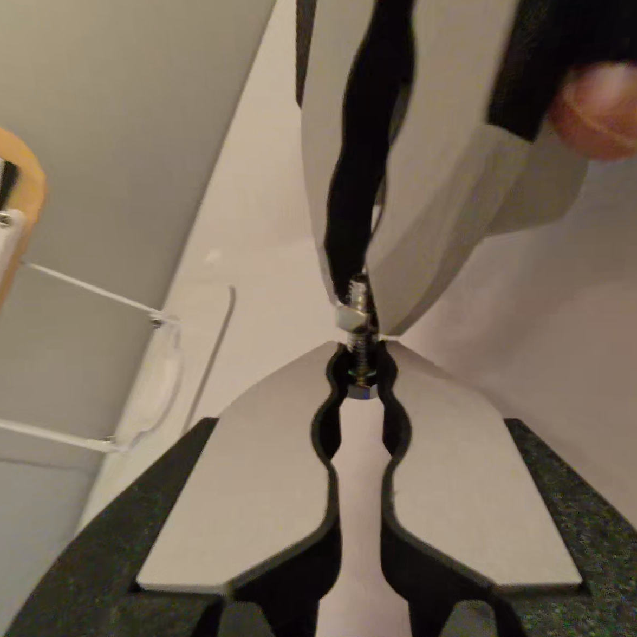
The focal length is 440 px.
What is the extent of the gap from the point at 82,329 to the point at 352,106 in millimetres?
481

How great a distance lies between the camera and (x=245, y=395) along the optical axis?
0.348ft

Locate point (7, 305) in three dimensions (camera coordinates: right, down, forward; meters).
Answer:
(-0.308, -0.005, 0.479)

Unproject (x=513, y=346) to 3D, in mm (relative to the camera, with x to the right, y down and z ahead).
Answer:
(77, 12, 164)

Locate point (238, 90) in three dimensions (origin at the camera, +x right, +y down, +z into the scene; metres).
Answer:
(-0.098, -0.284, 0.634)

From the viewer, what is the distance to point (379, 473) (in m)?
0.19

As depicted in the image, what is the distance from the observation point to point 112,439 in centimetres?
44.5

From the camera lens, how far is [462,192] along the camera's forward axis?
0.09 meters

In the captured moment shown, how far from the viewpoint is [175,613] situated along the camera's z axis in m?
0.06

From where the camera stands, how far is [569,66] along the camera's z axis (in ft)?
0.27

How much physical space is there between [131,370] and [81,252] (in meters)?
0.14

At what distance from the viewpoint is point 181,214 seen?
1.908ft

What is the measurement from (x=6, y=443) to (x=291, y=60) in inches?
19.73

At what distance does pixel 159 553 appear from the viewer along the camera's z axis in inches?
2.58

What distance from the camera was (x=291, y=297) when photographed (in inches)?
12.53
